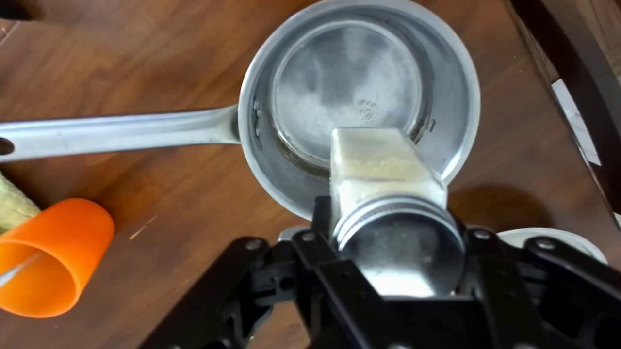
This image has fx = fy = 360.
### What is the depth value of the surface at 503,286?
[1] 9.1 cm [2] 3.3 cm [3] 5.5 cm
1

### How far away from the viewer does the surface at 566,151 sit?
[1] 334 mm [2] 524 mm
1

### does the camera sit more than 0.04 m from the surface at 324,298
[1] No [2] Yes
2

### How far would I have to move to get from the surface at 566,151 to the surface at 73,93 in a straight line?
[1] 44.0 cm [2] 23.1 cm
1

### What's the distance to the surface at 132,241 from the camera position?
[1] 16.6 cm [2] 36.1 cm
2

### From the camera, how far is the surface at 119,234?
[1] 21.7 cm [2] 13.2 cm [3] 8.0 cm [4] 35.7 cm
4

